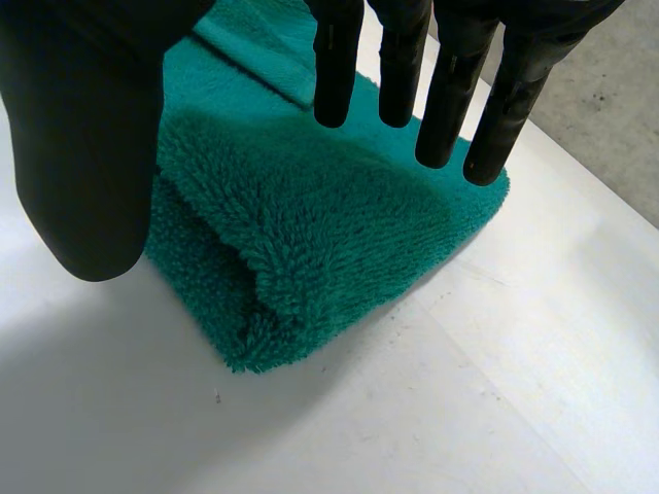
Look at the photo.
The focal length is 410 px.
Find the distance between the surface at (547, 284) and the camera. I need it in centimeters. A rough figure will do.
around 26 cm
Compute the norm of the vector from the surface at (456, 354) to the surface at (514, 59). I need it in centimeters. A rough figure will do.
around 12 cm
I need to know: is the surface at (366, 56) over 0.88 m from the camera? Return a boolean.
false
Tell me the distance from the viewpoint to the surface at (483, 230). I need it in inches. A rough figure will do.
around 10 in
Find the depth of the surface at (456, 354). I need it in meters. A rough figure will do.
around 0.17 m
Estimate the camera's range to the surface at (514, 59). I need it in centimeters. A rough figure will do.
around 11 cm
